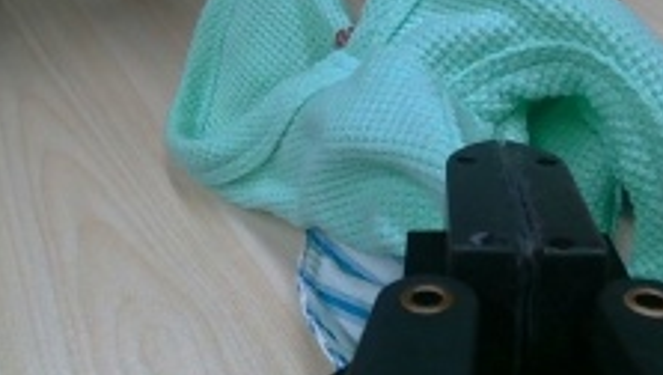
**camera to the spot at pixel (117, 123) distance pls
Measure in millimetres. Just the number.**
254

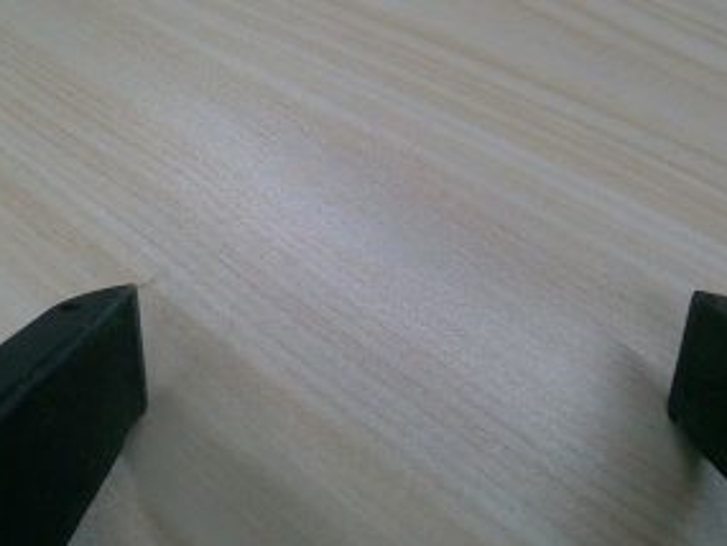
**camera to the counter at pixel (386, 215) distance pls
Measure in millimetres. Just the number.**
118

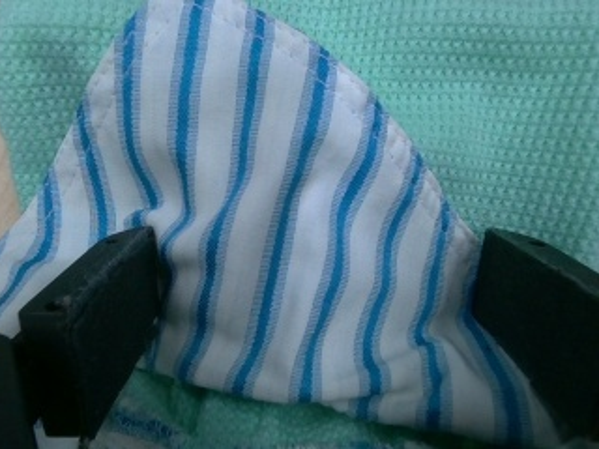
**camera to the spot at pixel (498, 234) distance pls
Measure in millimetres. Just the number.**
87

